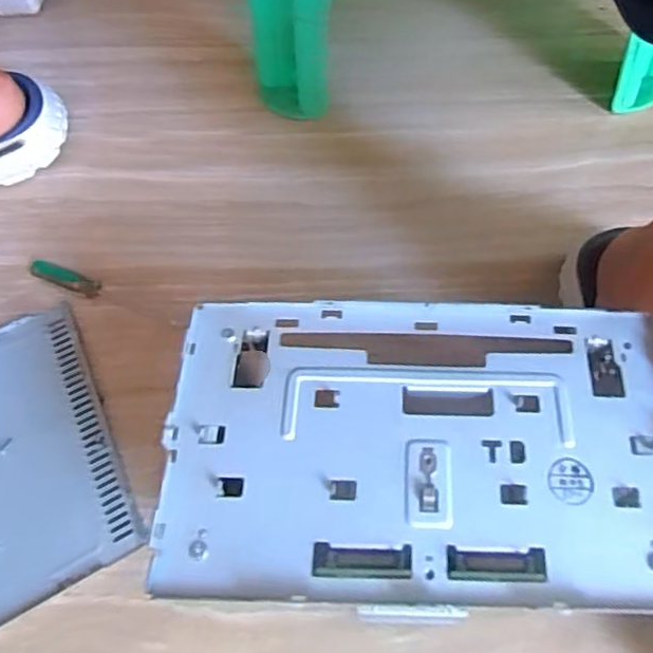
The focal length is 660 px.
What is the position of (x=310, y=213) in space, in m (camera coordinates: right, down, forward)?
(-0.010, -0.089, 0.497)

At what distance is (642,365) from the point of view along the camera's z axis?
27.2 cm

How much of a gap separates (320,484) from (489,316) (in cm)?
9.8

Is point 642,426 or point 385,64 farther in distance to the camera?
point 385,64

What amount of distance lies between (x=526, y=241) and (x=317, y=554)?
1.013ft

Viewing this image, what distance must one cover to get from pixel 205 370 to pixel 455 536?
0.118 meters

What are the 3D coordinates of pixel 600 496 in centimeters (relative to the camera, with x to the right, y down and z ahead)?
(10.5, 6.2, 25.6)

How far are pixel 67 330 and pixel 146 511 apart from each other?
14.0 cm

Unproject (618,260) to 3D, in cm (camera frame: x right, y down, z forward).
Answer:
(17.8, -4.1, 38.3)

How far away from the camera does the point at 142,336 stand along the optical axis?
47.2 centimetres

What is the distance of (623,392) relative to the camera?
10.60 inches

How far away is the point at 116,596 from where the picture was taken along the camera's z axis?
41.2cm

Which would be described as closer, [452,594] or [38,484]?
[452,594]

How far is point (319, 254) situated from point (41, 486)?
0.737 ft

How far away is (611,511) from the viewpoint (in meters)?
0.254

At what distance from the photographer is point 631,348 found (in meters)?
0.275

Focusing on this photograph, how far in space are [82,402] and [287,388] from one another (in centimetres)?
22.9

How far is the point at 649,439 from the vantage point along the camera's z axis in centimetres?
26.1

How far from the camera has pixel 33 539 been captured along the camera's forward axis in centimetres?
42.9

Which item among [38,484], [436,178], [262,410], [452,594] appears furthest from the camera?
[436,178]

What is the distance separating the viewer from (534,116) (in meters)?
0.530

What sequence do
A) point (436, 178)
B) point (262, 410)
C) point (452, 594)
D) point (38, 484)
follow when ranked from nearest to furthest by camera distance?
point (452, 594), point (262, 410), point (38, 484), point (436, 178)

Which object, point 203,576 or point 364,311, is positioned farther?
point 364,311
